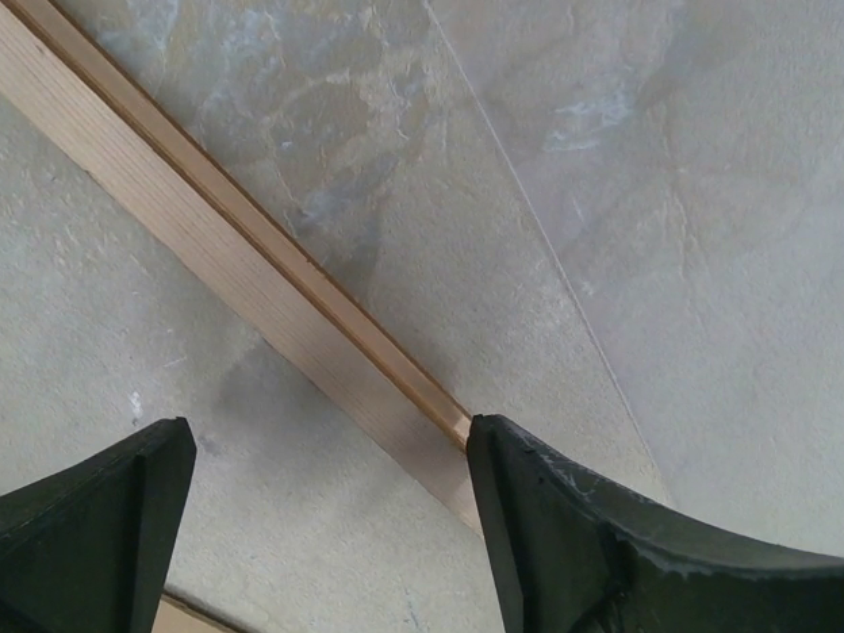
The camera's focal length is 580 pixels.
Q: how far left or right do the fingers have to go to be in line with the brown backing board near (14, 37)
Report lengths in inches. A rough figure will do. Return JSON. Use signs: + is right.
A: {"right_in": -3}
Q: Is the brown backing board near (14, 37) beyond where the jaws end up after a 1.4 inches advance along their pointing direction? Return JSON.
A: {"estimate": true}
